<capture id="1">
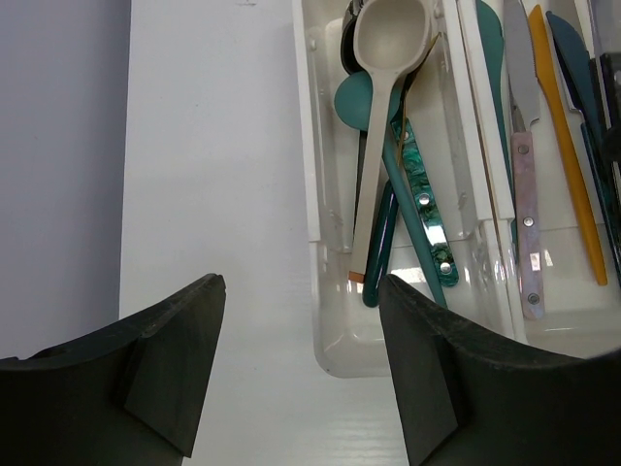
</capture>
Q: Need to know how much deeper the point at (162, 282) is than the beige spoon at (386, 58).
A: About 7.8 cm
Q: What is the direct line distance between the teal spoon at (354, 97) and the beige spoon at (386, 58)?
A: About 2.9 cm
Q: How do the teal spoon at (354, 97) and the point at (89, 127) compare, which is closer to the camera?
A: The teal spoon at (354, 97)
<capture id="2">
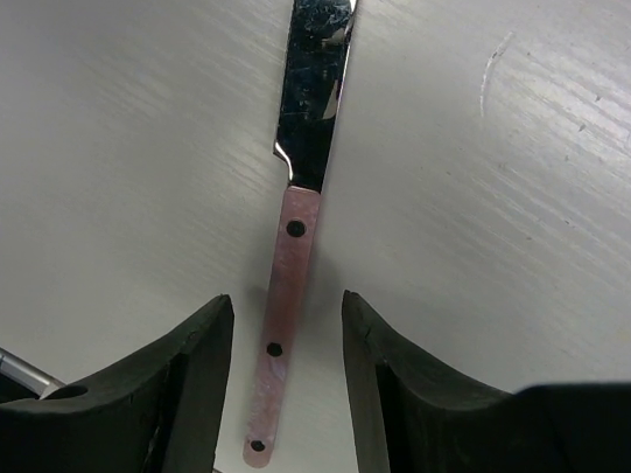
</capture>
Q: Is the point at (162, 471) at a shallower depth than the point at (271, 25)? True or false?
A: True
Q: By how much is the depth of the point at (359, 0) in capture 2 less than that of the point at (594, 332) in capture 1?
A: 8.5 cm
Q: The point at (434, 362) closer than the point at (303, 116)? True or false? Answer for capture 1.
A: True
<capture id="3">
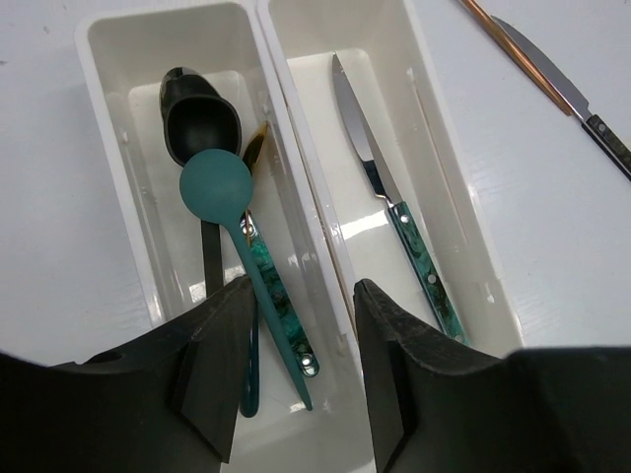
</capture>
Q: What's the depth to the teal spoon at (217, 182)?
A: About 22.0 cm
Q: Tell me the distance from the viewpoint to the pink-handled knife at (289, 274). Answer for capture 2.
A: About 15.4 cm
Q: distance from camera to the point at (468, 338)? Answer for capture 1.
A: About 8.2 cm
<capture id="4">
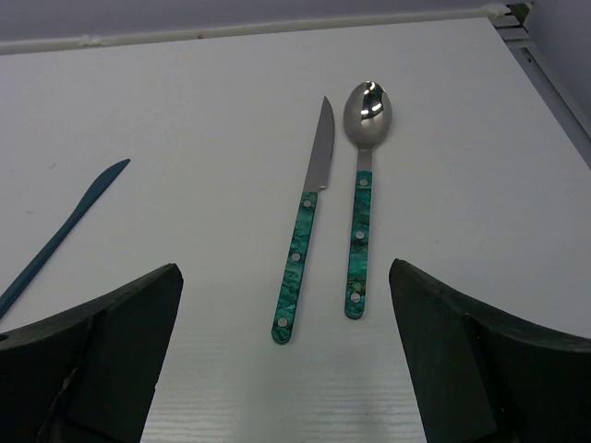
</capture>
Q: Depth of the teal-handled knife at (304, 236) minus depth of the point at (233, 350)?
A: About 3.6 cm
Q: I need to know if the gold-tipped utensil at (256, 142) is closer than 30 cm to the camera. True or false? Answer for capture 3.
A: True
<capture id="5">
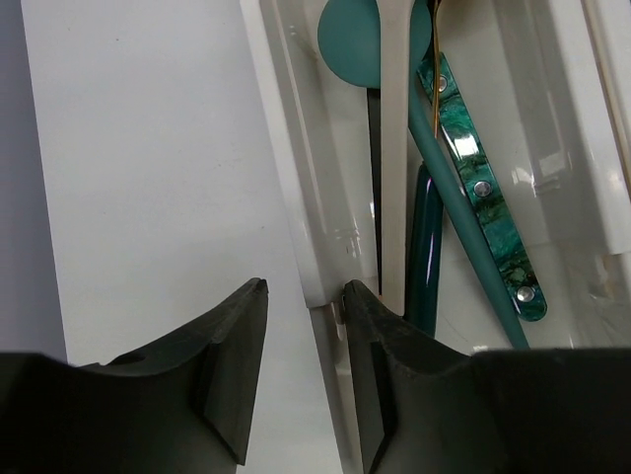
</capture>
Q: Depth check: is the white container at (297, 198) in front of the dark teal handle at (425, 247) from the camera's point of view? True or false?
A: True
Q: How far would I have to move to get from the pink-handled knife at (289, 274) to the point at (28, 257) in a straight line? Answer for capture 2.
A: About 10.1 cm
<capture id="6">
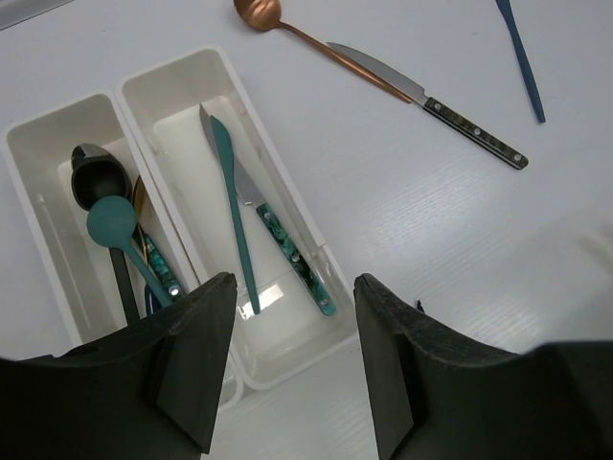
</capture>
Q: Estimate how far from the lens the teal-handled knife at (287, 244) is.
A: About 33.0 cm
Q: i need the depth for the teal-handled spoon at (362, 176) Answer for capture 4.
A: About 28.6 cm
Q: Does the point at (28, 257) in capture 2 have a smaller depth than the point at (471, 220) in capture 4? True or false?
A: True
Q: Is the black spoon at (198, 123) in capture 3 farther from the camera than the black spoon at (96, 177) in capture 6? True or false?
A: False
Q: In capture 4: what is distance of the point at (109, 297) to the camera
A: About 10.4 cm
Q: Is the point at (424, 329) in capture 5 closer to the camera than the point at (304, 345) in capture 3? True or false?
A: True
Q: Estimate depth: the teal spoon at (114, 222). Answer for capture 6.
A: About 30.0 cm
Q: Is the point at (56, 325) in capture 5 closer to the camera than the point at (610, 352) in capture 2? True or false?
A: False
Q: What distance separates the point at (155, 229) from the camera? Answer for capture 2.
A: About 15.9 cm
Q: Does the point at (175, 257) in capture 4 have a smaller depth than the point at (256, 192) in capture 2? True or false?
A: False
